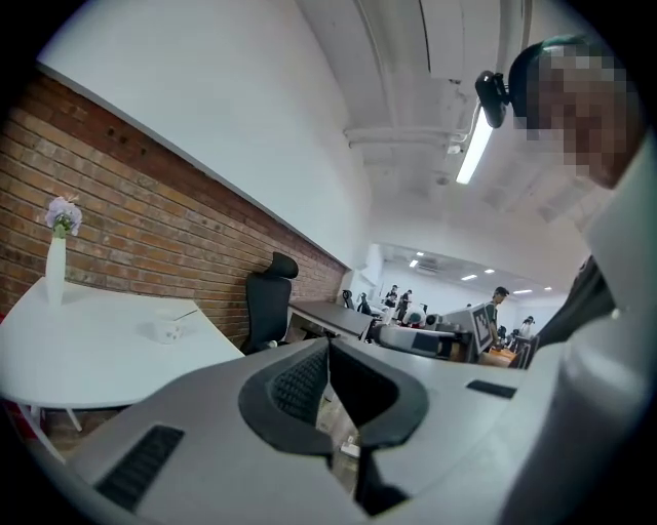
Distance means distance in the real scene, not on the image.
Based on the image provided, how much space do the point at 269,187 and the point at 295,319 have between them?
143.0 cm

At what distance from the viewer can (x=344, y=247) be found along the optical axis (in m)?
2.354

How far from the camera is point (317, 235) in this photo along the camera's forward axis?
158.1cm

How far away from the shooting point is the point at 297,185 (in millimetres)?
1135

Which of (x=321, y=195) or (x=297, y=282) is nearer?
(x=321, y=195)

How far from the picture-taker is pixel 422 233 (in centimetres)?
281.9

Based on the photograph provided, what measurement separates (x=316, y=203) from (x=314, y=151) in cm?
48.1

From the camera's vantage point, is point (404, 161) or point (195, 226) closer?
point (195, 226)

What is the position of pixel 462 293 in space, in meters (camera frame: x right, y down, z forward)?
(5.638, 1.342, 5.264)

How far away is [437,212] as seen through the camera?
9.037 ft

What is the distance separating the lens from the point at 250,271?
3.611ft

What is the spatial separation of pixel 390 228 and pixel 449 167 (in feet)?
5.167

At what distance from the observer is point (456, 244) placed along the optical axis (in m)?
2.528

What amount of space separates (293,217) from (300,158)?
1.578 ft

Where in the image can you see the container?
[164,330]

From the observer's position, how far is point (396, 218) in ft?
10.048

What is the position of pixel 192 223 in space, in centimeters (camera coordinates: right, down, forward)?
(-72.3, -20.8, 65.8)

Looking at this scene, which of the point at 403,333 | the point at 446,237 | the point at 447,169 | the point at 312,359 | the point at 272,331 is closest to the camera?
the point at 312,359
